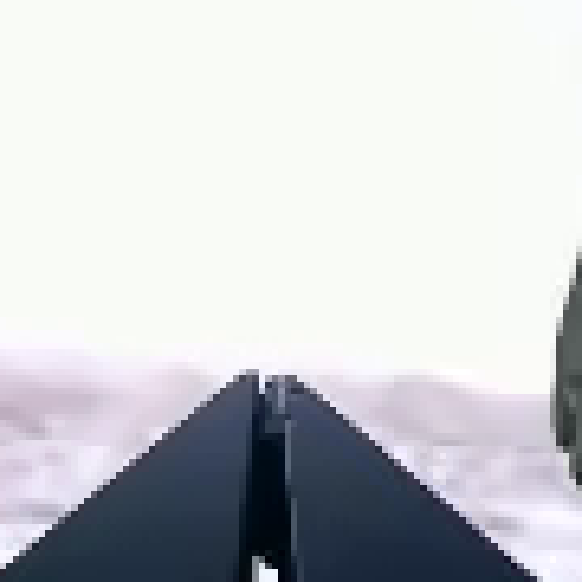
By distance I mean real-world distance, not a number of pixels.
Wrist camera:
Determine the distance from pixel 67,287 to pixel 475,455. about 13.4 centimetres
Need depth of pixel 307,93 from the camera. about 41.9 centimetres
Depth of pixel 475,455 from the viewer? about 47.0 centimetres
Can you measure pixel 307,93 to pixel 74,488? about 13.1 centimetres
